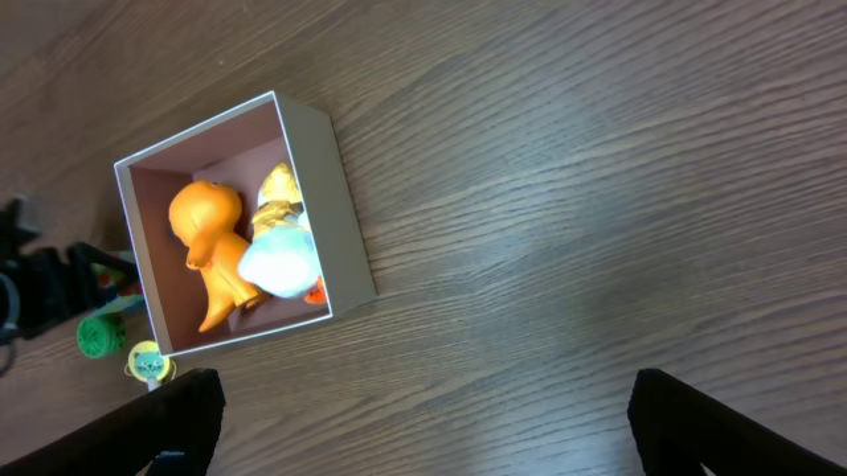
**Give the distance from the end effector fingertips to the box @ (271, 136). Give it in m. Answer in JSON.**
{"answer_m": 0.410}

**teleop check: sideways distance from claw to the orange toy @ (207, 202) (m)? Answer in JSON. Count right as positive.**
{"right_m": -0.211}

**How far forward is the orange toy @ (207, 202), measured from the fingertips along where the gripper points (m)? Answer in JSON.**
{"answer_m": 0.323}

